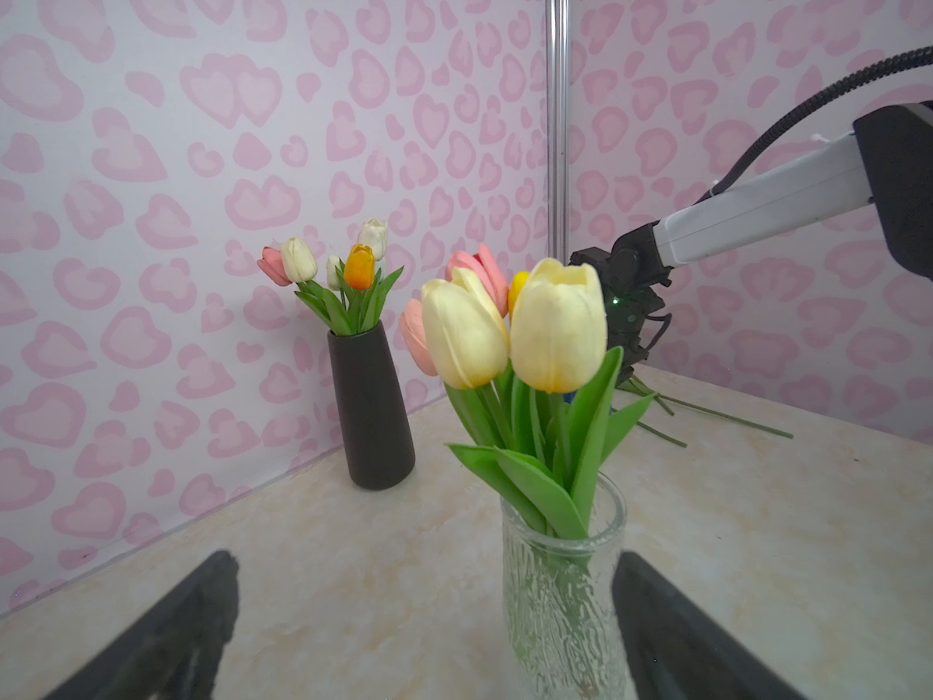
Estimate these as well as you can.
Suppose the picture is mirrored left-to-right. Is the yellow tulip at pixel (557, 331) then to the right or left of the black vase? Answer in JSON.
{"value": "left"}
From the camera's view, to sweep the black vase away from the gripper, do you sweep to the right? Answer in JSON.
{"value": "no"}
If a fog effect that thickens with distance were added to this image, which of the black vase or the yellow-cream tulip at pixel (467, 341) would look more washed out? Answer in JSON.
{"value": "the black vase"}
